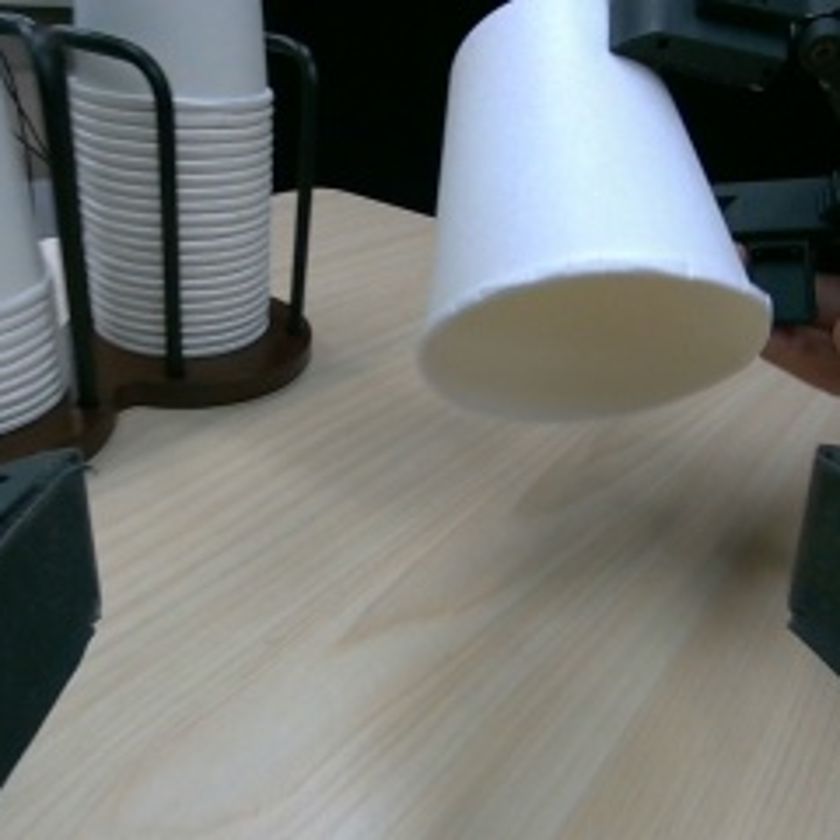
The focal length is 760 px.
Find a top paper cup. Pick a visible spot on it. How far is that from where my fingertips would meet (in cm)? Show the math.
Where the fingertips would meet: pixel (449, 470), depth: about 11.4 cm
Top paper cup: pixel (600, 313), depth: about 15.7 cm
Forward = object depth - fingertip depth = 15.7 - 11.4 = 4.3 cm
Right of the fingertips: about 3.5 cm
Down from the fingertips: about -3.0 cm
Straight-line distance = sqrt(forward^2 + right^2 + down^2) = sqrt(4.3^2 + 3.5^2 + (-3.0)^2) = 6.3 cm
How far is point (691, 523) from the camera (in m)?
0.267
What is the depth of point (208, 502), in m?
0.250
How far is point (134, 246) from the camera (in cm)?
28.3
